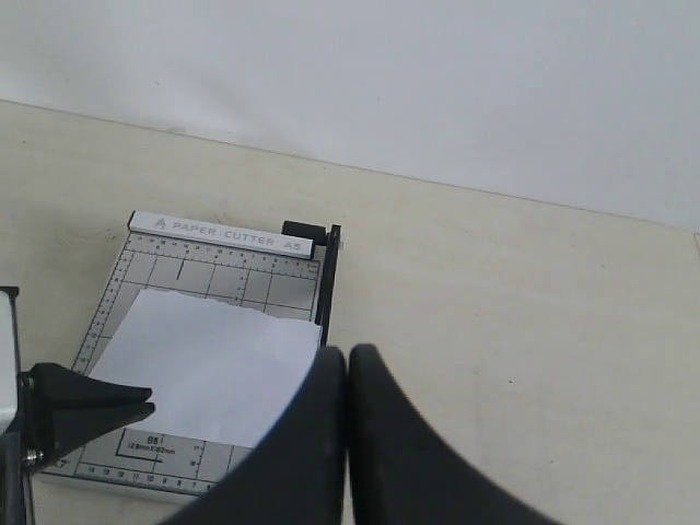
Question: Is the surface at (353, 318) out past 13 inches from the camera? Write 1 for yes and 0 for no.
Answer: 1

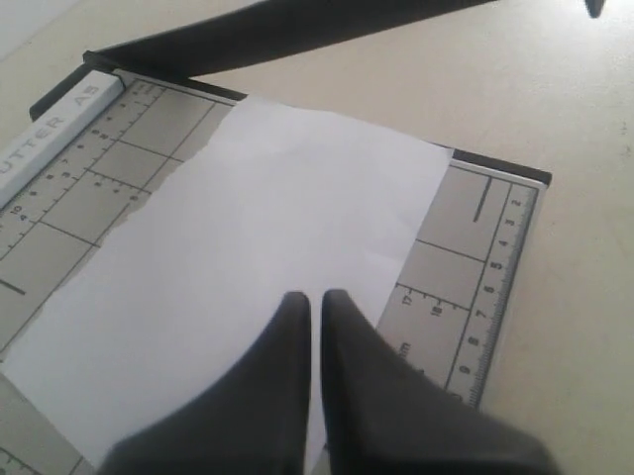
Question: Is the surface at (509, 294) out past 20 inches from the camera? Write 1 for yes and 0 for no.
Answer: 0

